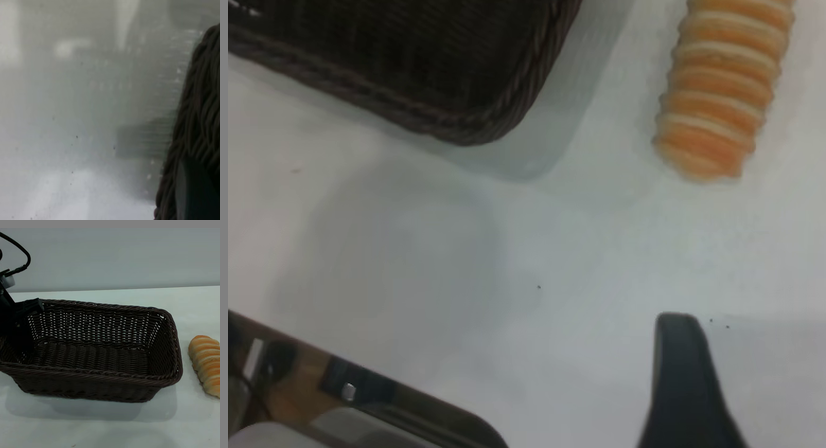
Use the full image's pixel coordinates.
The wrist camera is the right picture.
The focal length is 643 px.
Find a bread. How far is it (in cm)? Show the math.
Pixel: (730, 55)
Edge pixels: (675, 47), (780, 76)
Span in pixels = √((780 - 675)² + (76 - 47)²) = 109 px
Real span ≈ 6.4 cm
Distance = focal length × real span / span in pixels = 643 × 6.4 / 109 = 37.8 cm
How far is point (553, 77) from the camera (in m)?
0.436
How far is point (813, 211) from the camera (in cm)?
38.6
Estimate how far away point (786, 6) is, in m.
0.385
